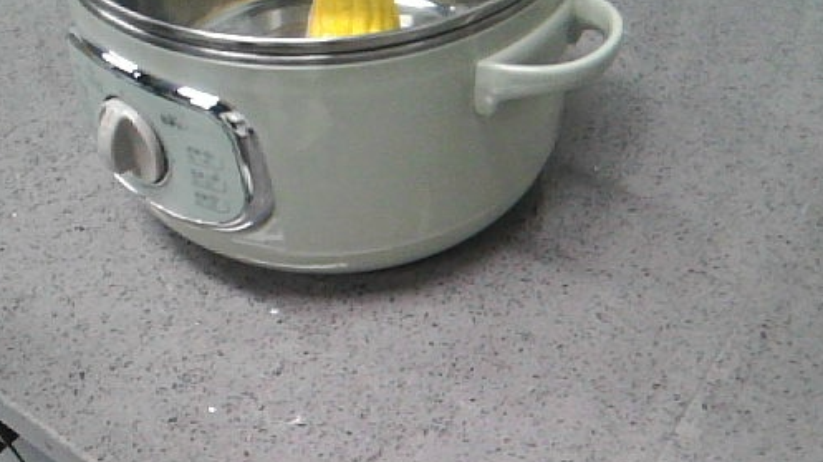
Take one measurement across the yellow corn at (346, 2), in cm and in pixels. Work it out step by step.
True size ~ 4.2 cm
Opposite edges: (313, 2), (393, 2)
Apparent size = 393 - 313 = 80 px
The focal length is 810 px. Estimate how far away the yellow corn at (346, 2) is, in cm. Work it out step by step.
Depth = focal length * true size / apparent size = 810 * 4.2 / 80 = 42.5 cm
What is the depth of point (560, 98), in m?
0.40
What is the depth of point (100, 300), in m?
0.42
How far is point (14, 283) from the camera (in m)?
0.43
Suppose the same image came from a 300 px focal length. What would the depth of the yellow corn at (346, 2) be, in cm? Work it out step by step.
Depth = focal length * true size / apparent size = 300 * 4.2 / 80 = 15.8 cm
